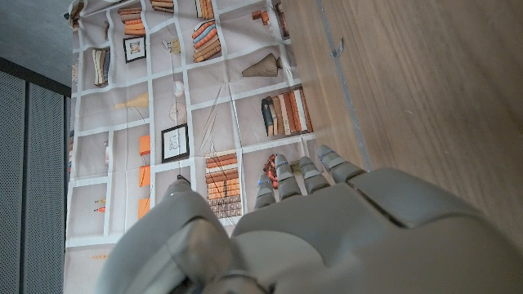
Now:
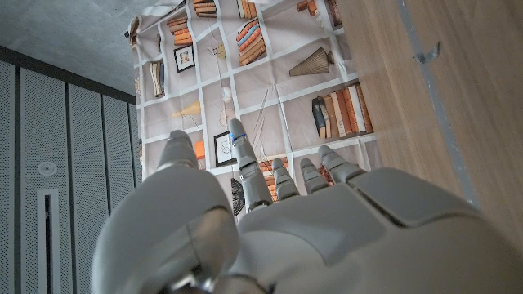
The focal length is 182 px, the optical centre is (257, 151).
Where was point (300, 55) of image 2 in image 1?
[253, 58]
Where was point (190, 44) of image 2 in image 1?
[143, 35]
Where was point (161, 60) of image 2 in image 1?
[107, 47]
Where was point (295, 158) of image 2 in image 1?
[244, 154]
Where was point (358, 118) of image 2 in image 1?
[301, 119]
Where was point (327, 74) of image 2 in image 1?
[276, 78]
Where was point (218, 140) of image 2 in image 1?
[166, 134]
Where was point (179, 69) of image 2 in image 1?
[127, 59]
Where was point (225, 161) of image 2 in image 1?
[171, 157]
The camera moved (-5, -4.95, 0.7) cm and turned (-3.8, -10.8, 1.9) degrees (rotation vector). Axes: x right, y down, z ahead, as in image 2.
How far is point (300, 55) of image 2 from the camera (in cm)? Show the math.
Match in image 1: (253, 58)
Lens distortion: small, but non-square pixels can throw off triangulation
Depth by eye ≈ 59.4 cm
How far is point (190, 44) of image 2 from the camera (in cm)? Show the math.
Match in image 1: (143, 35)
Lens distortion: small, but non-square pixels can throw off triangulation
Depth by eye ≈ 77.4 cm
